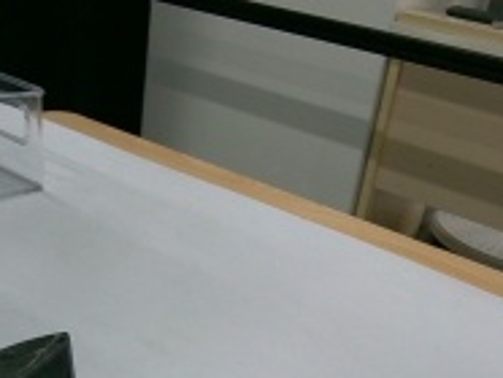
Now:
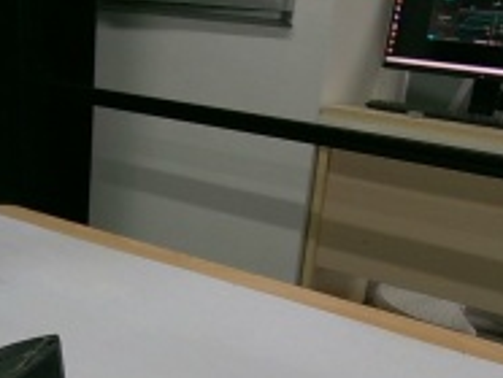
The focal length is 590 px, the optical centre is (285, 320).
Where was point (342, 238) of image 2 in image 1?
[405, 160]
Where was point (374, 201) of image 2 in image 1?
[444, 121]
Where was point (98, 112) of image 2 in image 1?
[156, 7]
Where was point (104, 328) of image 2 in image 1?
[166, 262]
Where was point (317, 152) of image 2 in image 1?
[388, 65]
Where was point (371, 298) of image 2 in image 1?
[427, 224]
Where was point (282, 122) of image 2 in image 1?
[354, 30]
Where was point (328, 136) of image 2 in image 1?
[400, 47]
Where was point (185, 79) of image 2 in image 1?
out of view
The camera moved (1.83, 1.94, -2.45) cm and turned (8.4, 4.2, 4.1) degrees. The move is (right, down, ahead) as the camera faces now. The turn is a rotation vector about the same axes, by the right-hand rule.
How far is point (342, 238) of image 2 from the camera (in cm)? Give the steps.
In image 1: (405, 160)
Lens distortion: small
Corrected for the turn = (405, 160) rotated by (-8.4, -4.2, -4.1) degrees = (350, 245)
Shift in x = 350 - 342 = 8 px, too small to triangulate
Depth ~ 158.7 cm
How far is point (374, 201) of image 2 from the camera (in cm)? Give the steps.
In image 1: (444, 121)
Lens distortion: small
Corrected for the turn = (444, 121) rotated by (-8.4, -4.2, -4.1) degrees = (383, 207)
Shift in x = 383 - 374 = 9 px, too small to triangulate
Depth ~ 151.2 cm
